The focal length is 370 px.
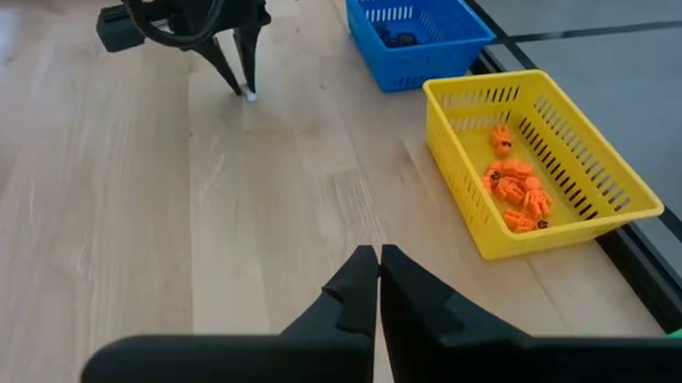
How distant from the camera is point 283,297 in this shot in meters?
0.249

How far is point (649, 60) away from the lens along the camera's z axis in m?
2.032

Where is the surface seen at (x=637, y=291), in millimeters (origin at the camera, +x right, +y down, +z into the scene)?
(210, 71, 261)

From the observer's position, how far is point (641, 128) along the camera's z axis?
66.45 inches

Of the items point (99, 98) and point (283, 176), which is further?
point (99, 98)

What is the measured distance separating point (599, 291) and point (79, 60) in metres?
0.531

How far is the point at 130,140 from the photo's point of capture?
13.04 inches

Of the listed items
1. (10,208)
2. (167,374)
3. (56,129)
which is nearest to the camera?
(167,374)

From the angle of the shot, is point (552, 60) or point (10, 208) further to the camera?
point (552, 60)

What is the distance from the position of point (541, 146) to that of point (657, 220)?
144.7 cm

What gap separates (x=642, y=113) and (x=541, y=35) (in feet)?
2.391

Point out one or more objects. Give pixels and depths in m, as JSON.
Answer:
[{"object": "yellow bin", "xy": [613, 197], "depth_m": 0.267}]

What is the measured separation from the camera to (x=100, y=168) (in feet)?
1.017

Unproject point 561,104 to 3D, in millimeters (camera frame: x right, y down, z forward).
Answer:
(180, -71, 303)

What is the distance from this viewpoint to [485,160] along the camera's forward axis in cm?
33.1

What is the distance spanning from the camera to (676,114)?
69.14 inches

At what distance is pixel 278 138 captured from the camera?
34.1 cm

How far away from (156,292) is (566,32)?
2.621 metres
